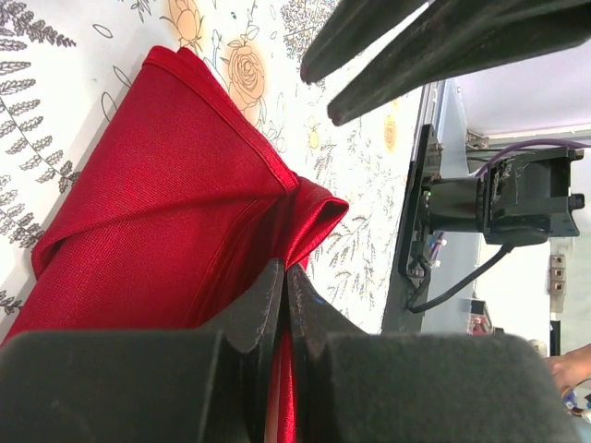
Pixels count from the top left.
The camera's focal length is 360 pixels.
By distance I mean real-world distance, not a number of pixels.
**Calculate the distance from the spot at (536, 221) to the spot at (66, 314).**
approx. 372 mm

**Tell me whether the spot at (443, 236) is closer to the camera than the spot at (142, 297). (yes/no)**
no

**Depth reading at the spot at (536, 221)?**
approx. 331 mm

